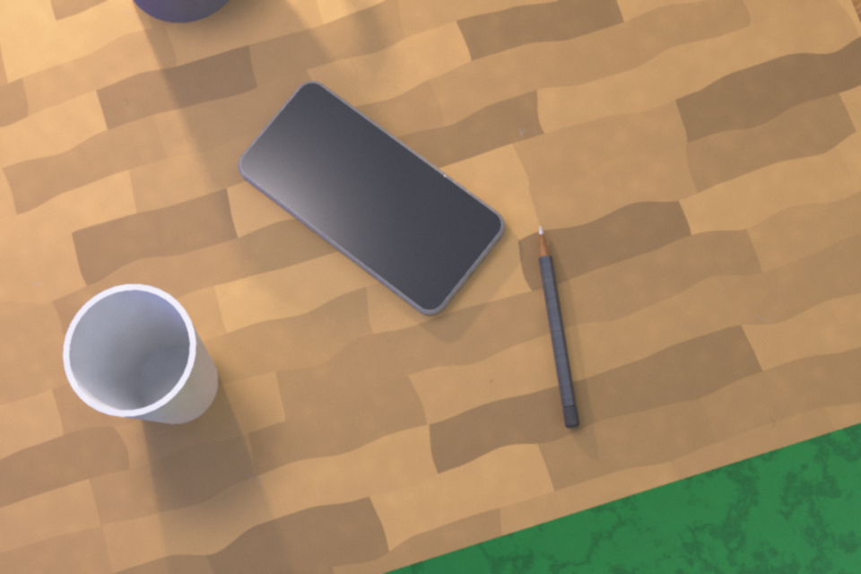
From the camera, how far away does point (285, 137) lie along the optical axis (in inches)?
32.44

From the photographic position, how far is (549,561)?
143.7 centimetres

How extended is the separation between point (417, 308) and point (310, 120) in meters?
0.132

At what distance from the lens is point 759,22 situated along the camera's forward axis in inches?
32.60

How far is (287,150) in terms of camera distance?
0.822 metres

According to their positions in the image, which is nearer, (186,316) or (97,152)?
(186,316)

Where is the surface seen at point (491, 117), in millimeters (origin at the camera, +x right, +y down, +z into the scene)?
(36, -101, 826)

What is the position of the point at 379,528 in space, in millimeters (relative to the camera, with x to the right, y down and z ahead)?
(-28, 134, 773)

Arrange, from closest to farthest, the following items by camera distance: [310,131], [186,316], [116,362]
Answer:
[186,316]
[116,362]
[310,131]

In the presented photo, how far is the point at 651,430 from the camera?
77.5 cm

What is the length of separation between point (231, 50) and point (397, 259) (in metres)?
0.171

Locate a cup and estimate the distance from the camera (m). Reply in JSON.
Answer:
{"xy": [139, 357], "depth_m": 0.791}

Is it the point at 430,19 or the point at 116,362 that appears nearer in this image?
the point at 116,362

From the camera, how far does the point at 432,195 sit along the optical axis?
0.809 m

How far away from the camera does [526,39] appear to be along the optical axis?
2.744 ft

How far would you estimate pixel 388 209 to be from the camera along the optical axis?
31.83 inches

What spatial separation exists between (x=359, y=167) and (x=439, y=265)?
0.077 metres

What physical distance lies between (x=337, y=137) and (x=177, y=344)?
0.502 ft
